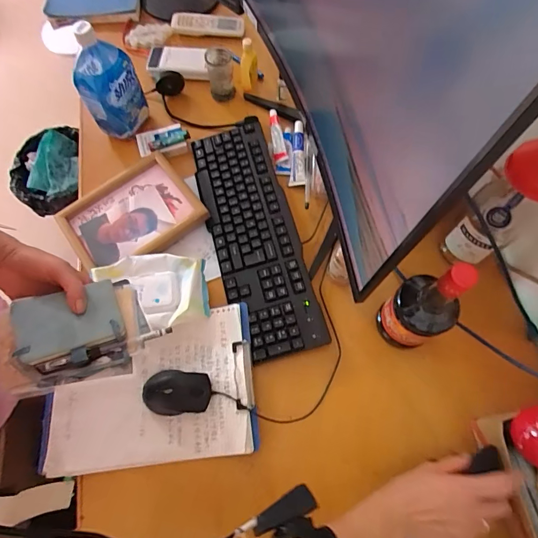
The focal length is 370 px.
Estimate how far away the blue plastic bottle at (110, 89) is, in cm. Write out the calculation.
Edges: (88, 45), (133, 136)
Physical size parallel to the image plane ≈ 18.8 cm
Size in pixels = √((133 − 88)² + (136 − 45)²) = 102 px
Depth = focal length × physical size / size in pixels = 370 × 18.8 / 102 = 68.2 cm
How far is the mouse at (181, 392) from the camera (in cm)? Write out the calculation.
Edges: (141, 393), (212, 393)
Physical size parallel to the image plane ≈ 10.5 cm
Size in pixels = 212 − 141 = 71 px
Depth = focal length × physical size / size in pixels = 370 × 10.5 / 71 = 54.7 cm
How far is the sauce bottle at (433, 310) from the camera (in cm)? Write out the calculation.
Edges: (377, 326), (478, 274)
Physical size parallel to the image plane ≈ 15.7 cm
Size in pixels = √((478 − 377)² + (326 − 274)²) = 114 px
Depth = focal length × physical size / size in pixels = 370 × 15.7 / 114 = 51.0 cm
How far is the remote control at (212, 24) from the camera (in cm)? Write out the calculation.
Edges: (170, 23), (244, 27)
Physical size parallel to the image plane ≈ 17.4 cm
Size in pixels = √((244 − 170)² + (27 − 23)²) = 74 px
Depth = focal length × physical size / size in pixels = 370 × 17.4 / 74 = 87.0 cm
